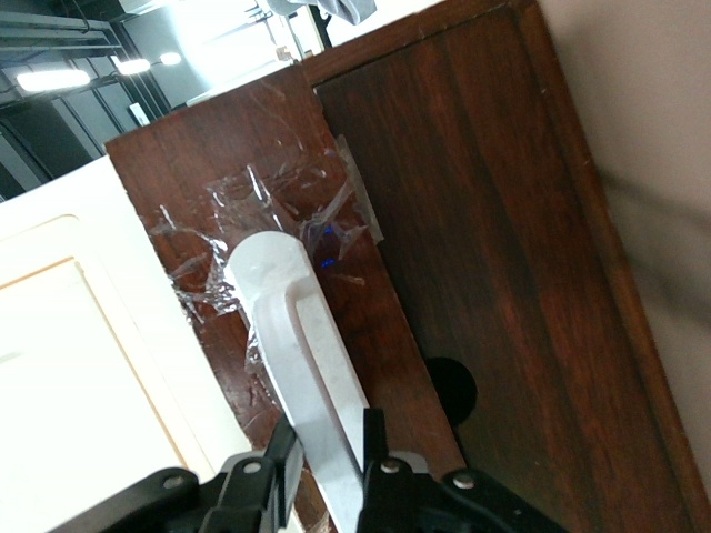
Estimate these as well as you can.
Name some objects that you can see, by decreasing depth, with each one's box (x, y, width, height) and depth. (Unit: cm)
white cabinet door: [0, 158, 250, 374], 22.6 cm
dark wooden cabinet: [108, 0, 603, 532], 22.4 cm
clear plastic wrap: [150, 139, 232, 233], 17.4 cm

